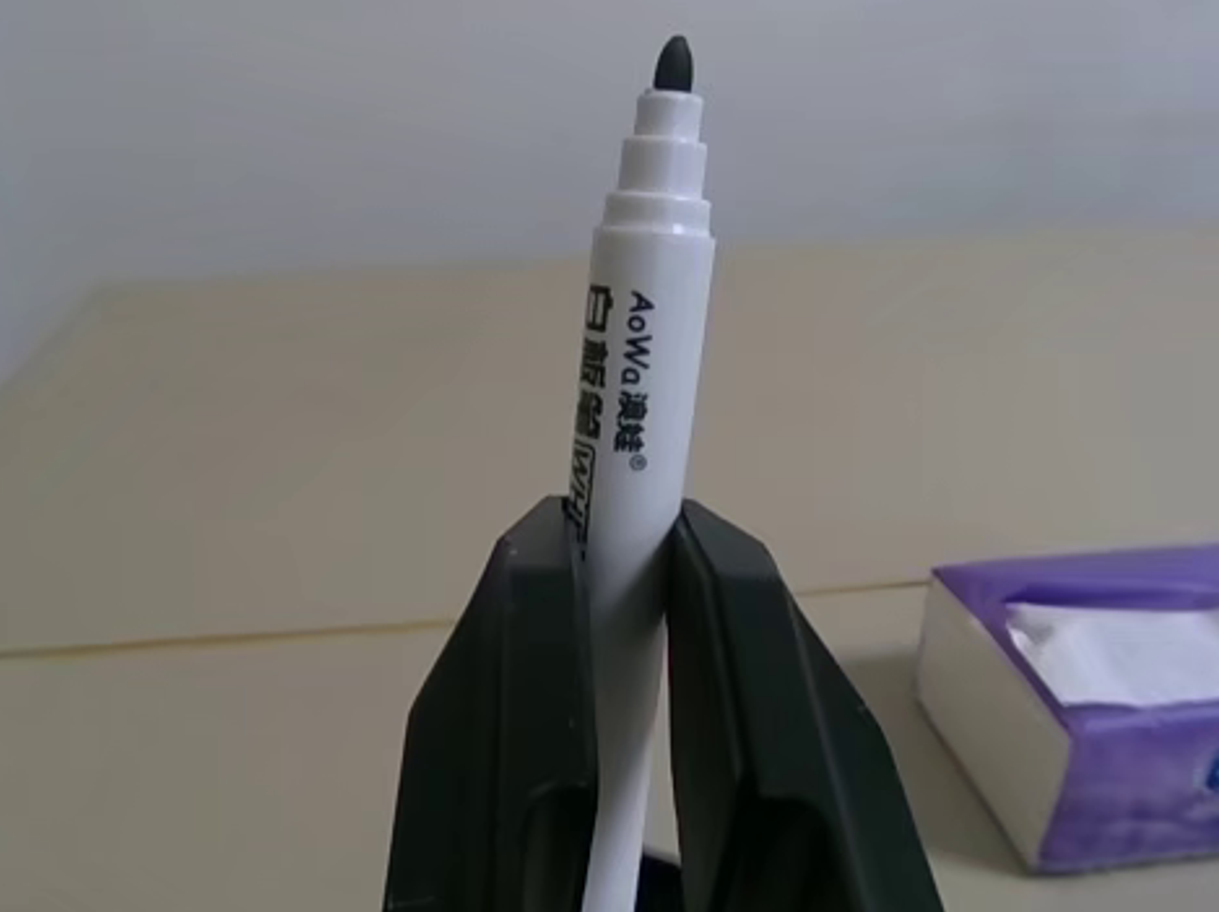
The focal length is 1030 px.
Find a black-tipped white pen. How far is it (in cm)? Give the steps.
Pixel: (635, 481)
Edge pixels: (570, 492), (678, 504)
Apparent size = √((678 - 570)² + (504 - 492)²) = 109 px
True size ≈ 1.3 cm
Depth = focal length × true size / apparent size = 1030 × 1.3 / 109 = 12.3 cm
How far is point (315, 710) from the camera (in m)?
0.414
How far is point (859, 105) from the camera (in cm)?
100.3
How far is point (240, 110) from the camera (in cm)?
95.2
